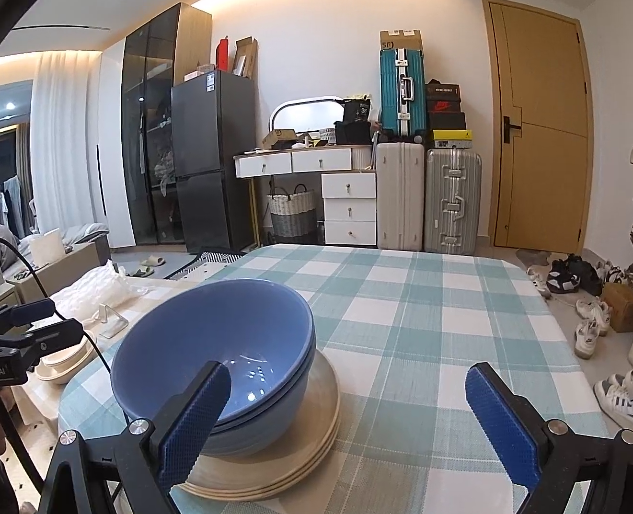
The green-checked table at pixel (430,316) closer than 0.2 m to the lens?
nope
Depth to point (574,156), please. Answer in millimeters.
1690 mm
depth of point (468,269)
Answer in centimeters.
60.8 cm
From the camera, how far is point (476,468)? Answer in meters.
0.186 m
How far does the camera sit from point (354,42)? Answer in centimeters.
204.2 cm
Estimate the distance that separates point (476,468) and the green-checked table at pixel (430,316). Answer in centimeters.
28.0 cm
